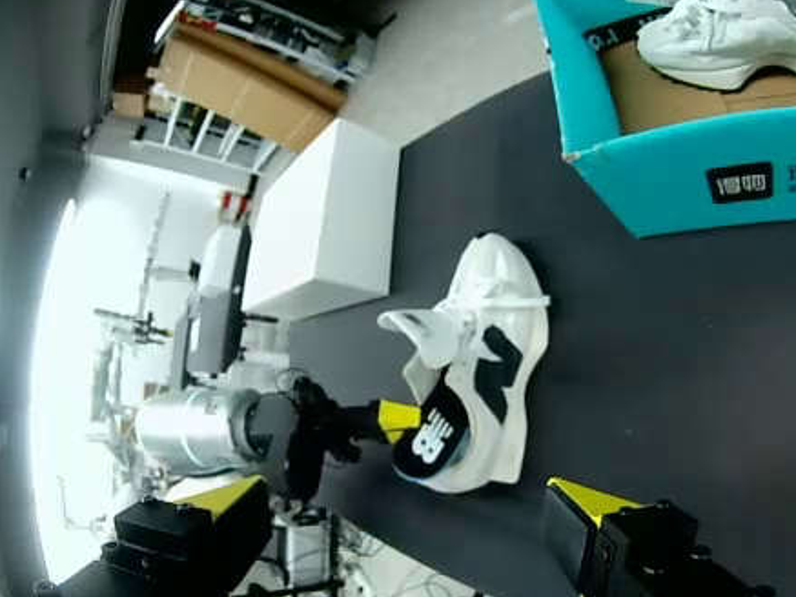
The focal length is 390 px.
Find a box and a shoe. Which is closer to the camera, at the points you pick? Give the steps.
Box: at (197, 70), depth ≈ 226.7 cm
Shoe: at (481, 343), depth ≈ 37.4 cm
Comparison: 37.4 < 226.7
Closer to the camera: shoe
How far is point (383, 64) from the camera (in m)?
2.48
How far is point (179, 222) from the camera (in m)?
3.95
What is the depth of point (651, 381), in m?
0.30
